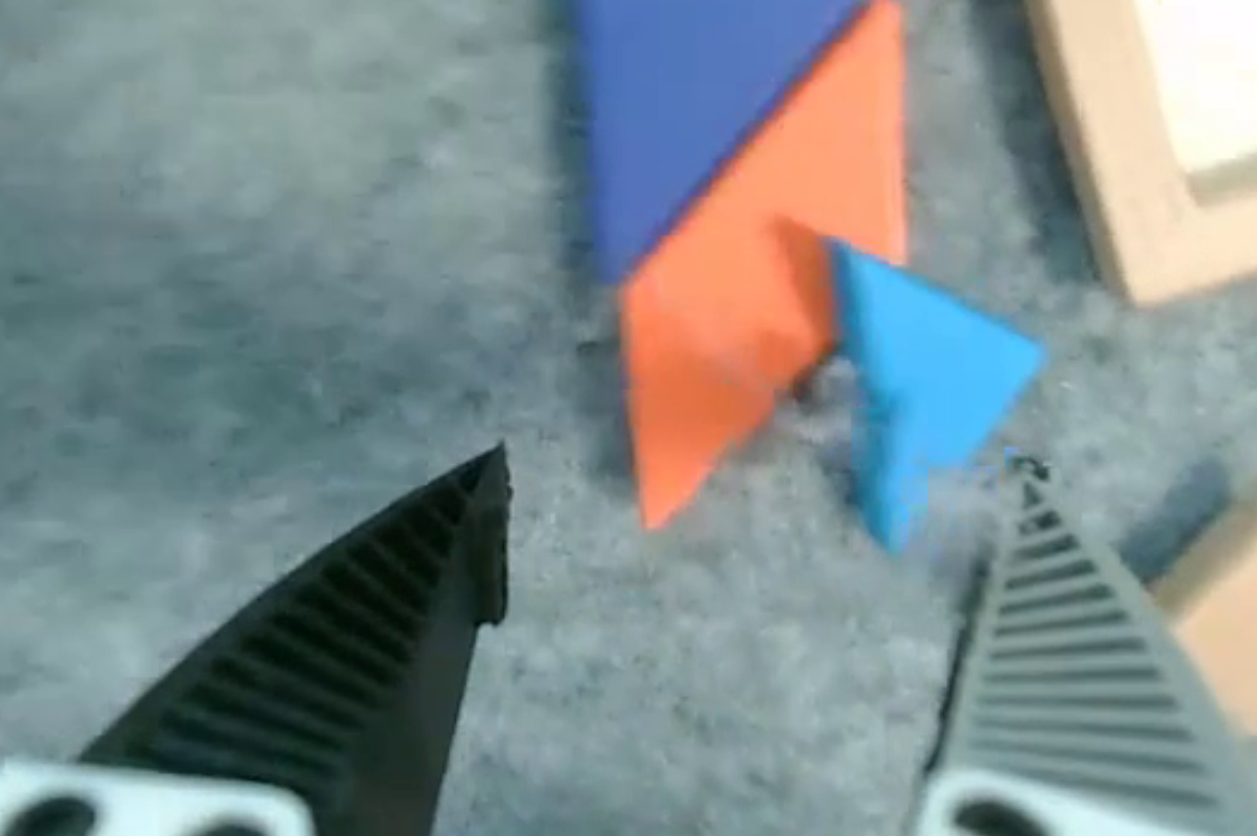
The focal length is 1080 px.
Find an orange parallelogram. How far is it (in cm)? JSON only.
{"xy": [727, 313], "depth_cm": 13.9}
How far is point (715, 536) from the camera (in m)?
0.156
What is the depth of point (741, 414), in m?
0.142
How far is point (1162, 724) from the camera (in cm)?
8.1
